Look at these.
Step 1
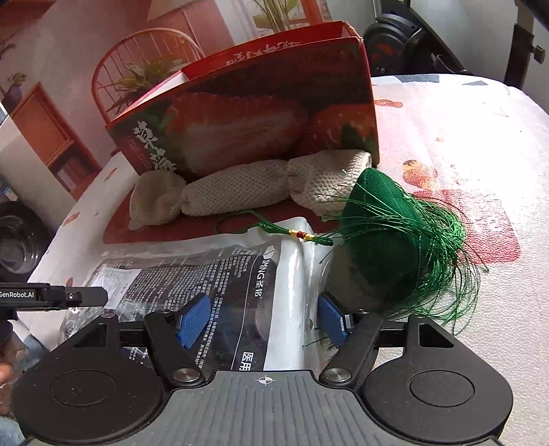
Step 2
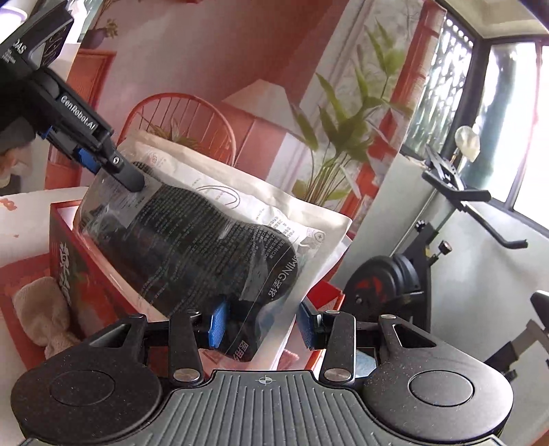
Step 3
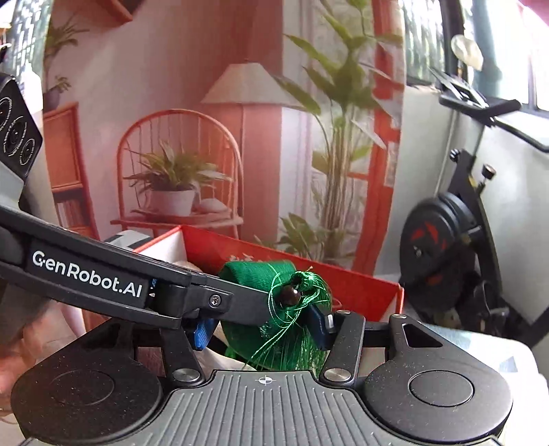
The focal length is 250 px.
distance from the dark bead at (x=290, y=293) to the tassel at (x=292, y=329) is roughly 21 mm
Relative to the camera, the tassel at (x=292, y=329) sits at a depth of 128 mm.
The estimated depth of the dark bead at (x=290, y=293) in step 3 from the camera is 123 mm.
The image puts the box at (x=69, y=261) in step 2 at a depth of 200 mm.
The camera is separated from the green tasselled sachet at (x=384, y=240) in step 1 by 139 mm.
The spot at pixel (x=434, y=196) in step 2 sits 1186 mm from the camera.
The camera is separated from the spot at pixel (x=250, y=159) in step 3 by 740 mm.
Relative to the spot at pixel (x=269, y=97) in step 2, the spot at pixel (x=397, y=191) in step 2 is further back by 471 mm.
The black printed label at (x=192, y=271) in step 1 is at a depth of 227 mm.
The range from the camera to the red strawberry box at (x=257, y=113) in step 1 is 220 mm.
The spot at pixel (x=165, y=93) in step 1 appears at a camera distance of 217 mm.
